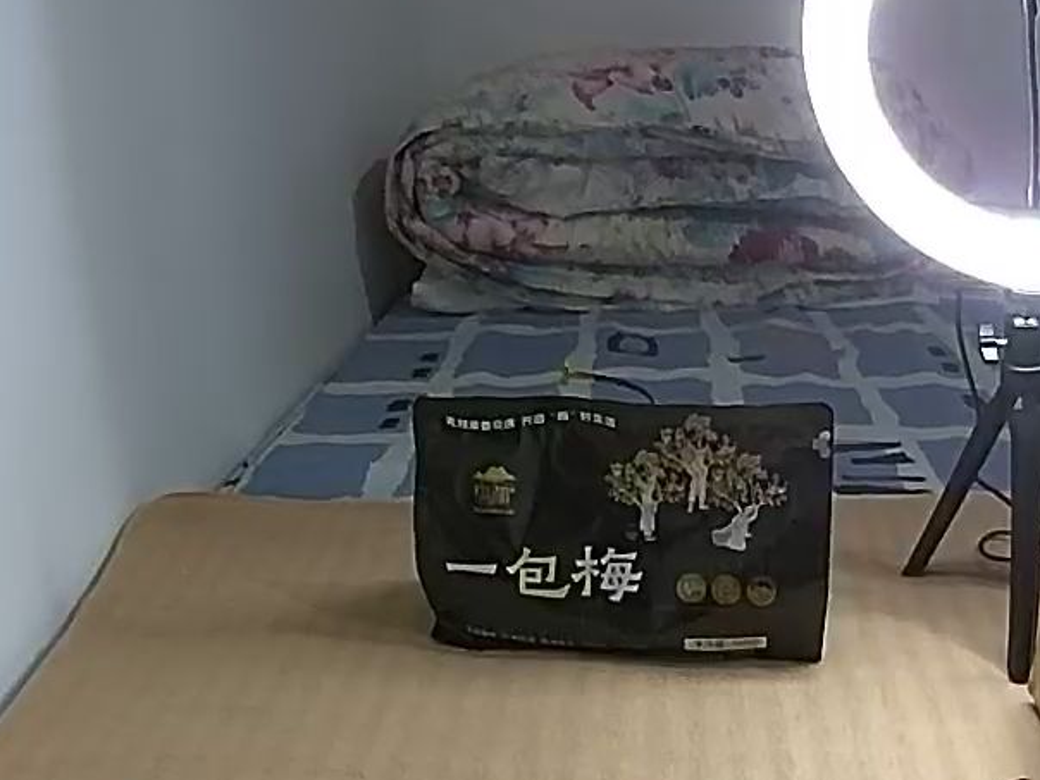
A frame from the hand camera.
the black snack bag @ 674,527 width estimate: 14.0 centimeters
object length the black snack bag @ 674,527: 23.1 centimeters
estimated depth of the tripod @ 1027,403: 56.7 centimeters
